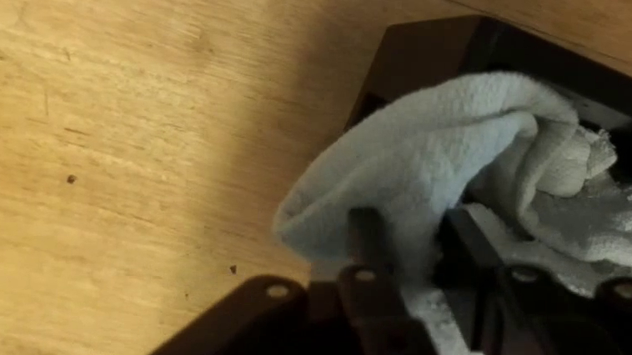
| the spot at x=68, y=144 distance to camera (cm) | 29.6 |
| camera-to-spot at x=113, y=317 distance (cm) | 31.6 |
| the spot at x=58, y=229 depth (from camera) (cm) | 30.4 |
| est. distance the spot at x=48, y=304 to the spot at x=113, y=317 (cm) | 3.3 |
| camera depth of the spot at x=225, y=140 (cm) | 30.2 |
